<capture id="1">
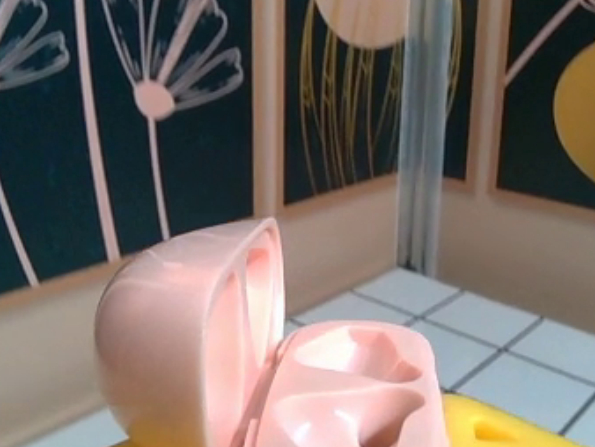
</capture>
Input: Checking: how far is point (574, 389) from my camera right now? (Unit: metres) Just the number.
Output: 0.622
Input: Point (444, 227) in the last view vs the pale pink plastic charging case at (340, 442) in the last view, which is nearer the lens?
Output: pale pink plastic charging case at (340, 442) in the last view
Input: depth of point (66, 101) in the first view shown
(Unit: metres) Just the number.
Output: 0.544
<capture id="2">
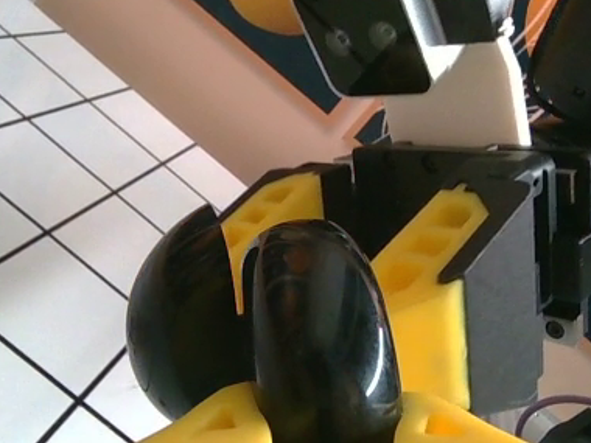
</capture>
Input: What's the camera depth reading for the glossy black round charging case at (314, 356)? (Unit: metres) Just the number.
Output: 0.078
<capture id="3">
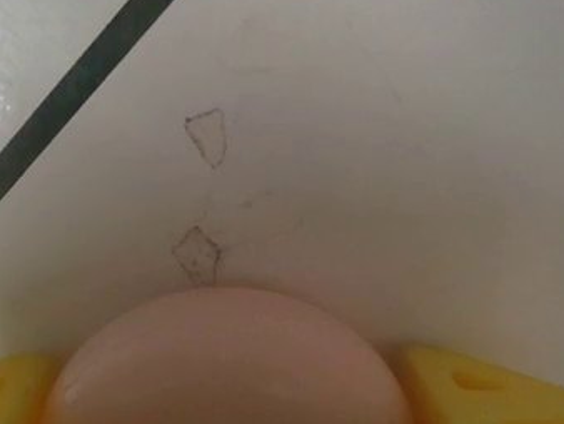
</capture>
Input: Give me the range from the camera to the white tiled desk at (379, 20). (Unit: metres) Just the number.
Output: 0.075
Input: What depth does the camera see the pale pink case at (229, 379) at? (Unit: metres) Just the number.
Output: 0.073
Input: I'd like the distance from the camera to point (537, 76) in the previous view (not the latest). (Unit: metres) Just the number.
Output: 0.239
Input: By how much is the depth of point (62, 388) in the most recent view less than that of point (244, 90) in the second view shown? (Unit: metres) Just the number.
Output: 0.694
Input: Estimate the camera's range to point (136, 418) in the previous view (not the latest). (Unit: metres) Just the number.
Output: 0.391
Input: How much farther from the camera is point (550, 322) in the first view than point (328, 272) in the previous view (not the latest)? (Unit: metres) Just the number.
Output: 0.657
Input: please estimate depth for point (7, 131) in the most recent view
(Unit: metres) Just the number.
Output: 0.077
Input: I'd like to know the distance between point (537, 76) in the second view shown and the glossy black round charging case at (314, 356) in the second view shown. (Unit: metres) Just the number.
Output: 0.201
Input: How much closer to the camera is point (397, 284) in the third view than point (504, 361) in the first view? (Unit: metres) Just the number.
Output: 0.577
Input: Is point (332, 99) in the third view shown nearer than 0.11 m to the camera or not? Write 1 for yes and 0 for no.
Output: 1
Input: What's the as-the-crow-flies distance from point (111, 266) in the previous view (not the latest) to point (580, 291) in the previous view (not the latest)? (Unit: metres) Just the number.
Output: 0.380
